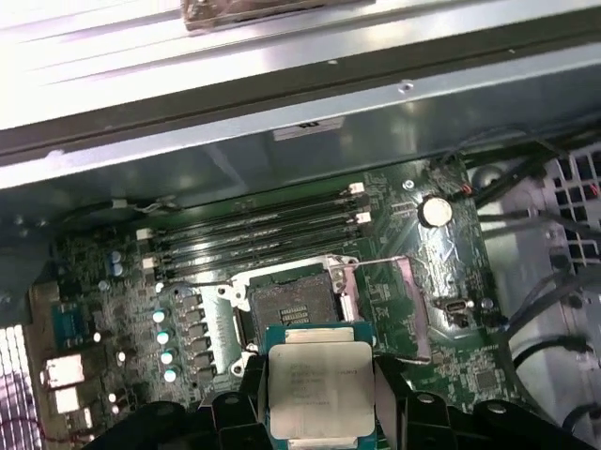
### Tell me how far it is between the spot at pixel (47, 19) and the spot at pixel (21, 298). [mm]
Roughly 228 mm

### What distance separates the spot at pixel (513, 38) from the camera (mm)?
Roughly 120 mm

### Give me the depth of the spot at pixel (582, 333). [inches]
Roughly 10.6 in

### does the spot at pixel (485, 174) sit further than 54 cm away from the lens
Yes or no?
No

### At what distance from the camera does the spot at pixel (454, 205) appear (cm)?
Roughly 26.7 cm

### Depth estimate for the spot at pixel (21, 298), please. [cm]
Roughly 22.9 cm

